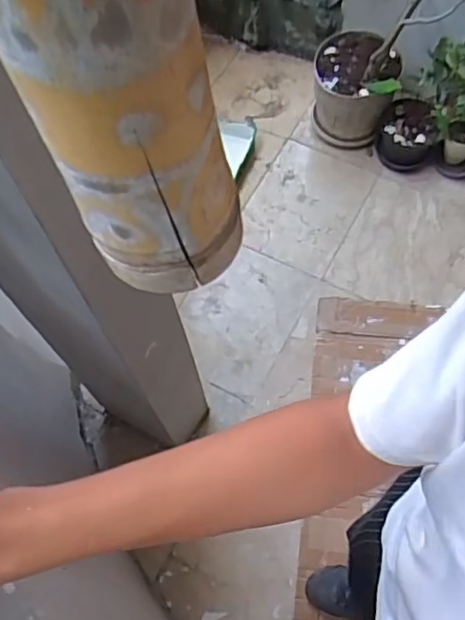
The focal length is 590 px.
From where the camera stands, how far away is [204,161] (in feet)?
0.674

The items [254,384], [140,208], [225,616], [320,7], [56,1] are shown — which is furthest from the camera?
[320,7]

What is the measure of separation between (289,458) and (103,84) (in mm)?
265

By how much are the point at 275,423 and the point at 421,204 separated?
1457 millimetres

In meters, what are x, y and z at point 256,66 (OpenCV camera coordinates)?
(0.086, -0.829, 2.088)

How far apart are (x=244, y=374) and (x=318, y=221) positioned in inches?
19.98

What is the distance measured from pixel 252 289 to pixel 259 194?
1.065 ft

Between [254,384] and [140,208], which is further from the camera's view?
[254,384]

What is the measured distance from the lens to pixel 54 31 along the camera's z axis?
153 millimetres

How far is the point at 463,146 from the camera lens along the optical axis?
1.696 metres

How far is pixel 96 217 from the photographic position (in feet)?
0.721

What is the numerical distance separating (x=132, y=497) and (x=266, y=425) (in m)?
0.098

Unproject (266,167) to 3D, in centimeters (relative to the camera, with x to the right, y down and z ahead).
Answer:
(10.7, -43.4, 185.5)

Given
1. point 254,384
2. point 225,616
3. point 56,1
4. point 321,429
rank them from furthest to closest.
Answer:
point 254,384 > point 225,616 > point 321,429 > point 56,1

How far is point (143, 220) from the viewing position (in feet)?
0.692

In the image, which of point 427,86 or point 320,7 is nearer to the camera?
point 427,86

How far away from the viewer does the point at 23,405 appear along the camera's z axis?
1.272 metres

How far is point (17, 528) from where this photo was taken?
298 millimetres

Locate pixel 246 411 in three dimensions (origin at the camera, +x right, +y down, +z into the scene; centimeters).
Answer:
(3.7, 25.6, 147.9)

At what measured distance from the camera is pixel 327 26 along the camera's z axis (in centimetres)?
190.1

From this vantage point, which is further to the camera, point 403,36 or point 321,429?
point 403,36

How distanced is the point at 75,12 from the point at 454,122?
1.693m

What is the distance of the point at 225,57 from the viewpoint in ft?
7.033
